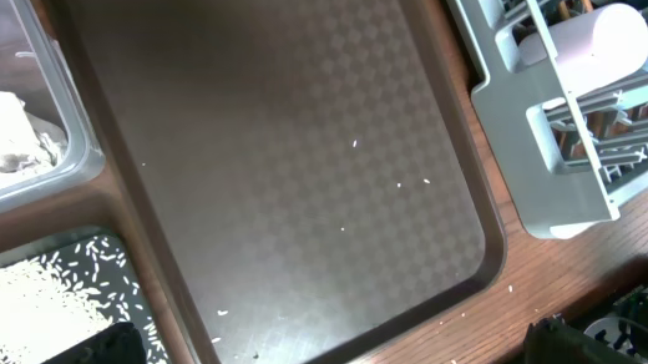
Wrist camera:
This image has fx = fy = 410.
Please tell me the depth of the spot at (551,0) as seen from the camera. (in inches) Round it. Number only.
14
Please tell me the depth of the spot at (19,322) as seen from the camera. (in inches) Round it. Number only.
11
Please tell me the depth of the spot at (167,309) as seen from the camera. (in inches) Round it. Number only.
13
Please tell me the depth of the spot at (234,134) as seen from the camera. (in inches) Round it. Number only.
13
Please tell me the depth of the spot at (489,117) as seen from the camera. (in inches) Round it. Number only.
15
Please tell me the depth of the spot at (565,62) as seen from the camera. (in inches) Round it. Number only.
13
